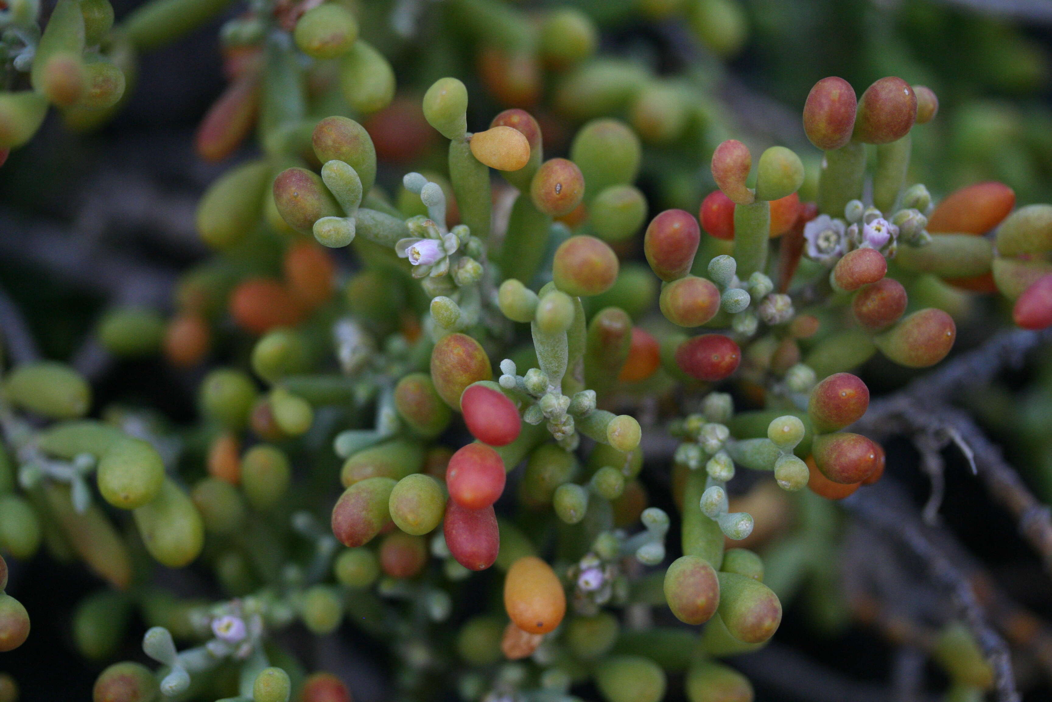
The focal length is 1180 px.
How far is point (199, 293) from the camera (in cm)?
18.2
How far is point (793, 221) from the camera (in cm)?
13.9
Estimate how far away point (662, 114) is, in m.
0.183
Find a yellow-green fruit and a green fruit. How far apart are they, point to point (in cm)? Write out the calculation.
Yellow-green fruit: pixel (170, 526), depth ≈ 14.1 cm
Green fruit: pixel (131, 474), depth ≈ 13.7 cm
Gap across the image ≈ 0.7 cm
Depth gap = 14.1 - 13.7 = 0.4 cm
Distance = sqrt(gap across the image^2 + depth gap^2) = sqrt(0.7^2 + 0.4^2) = 0.8 cm
